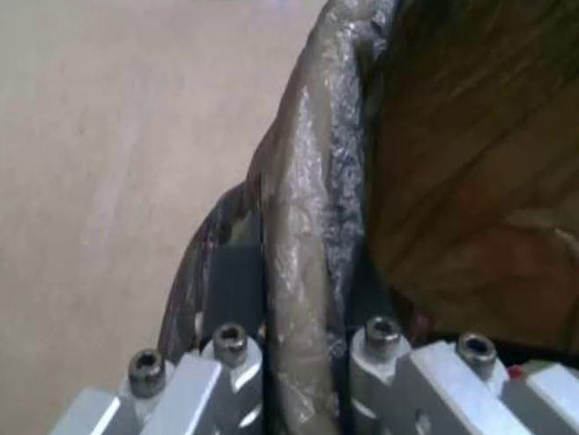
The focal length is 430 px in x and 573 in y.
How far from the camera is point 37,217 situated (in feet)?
2.29

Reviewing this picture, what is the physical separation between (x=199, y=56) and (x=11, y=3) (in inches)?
22.36

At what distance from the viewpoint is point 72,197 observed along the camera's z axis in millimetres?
739

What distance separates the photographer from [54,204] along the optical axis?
0.72m

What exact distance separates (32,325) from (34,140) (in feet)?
1.18

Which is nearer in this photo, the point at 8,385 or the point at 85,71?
the point at 8,385

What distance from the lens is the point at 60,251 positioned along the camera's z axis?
662 millimetres

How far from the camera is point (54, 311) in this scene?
597 millimetres

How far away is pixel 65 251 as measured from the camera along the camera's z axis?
66.3 centimetres

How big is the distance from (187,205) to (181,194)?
0.083 feet

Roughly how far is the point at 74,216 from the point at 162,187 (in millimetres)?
160

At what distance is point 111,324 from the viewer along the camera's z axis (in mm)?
602

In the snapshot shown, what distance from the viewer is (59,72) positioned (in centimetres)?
97.1

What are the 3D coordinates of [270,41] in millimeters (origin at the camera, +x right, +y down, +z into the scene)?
(-55, -376, 1232)

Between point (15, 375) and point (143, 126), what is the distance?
0.48m

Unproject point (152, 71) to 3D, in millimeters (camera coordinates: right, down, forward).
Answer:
(-340, -271, 1038)

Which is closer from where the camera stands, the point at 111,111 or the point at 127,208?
the point at 127,208

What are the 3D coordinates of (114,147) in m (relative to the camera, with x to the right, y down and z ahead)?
(-0.354, -0.106, 0.840)

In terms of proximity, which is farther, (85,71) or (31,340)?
(85,71)

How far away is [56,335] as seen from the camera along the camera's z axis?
22.64 inches

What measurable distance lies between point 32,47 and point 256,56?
574 millimetres

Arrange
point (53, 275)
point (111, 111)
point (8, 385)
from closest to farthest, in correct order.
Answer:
point (8, 385), point (53, 275), point (111, 111)

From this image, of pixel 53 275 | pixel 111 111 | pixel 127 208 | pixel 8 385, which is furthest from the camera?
pixel 111 111
